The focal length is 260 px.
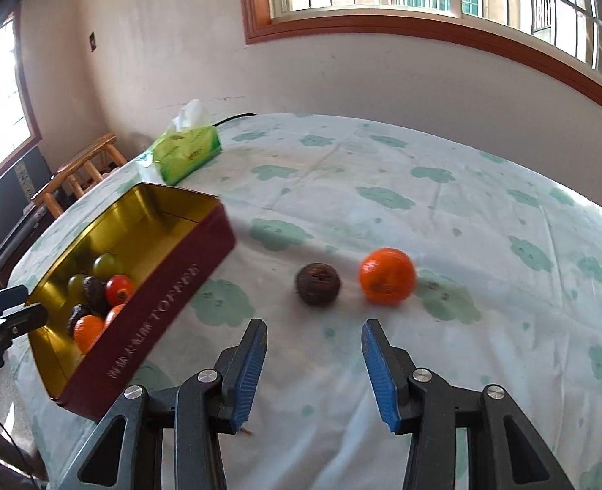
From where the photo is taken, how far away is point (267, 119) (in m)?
0.562

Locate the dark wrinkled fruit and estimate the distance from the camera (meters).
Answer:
[318, 282], 0.189 meters

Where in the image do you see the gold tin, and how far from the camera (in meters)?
(162, 243), 0.273 meters

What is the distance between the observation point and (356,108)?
0.799 m

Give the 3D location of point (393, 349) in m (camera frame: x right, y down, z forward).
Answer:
(0.033, 0.037, 0.084)

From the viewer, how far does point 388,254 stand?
0.177 m

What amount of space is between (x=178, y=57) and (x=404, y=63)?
114.3cm

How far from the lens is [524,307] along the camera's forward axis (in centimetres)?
15.9

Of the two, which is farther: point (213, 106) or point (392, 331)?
point (213, 106)

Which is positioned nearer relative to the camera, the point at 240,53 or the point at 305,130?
the point at 305,130

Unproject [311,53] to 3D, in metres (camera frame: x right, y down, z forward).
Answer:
(0.027, -0.681, 0.742)

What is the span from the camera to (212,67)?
972 millimetres

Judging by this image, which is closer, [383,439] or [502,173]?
[383,439]

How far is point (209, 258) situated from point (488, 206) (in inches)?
12.96

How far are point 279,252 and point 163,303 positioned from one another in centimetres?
11.4

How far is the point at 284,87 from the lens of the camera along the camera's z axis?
0.885 metres

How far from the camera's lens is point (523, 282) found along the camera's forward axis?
18.0cm

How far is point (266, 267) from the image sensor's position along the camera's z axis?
232mm

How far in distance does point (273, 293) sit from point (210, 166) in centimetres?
29.0
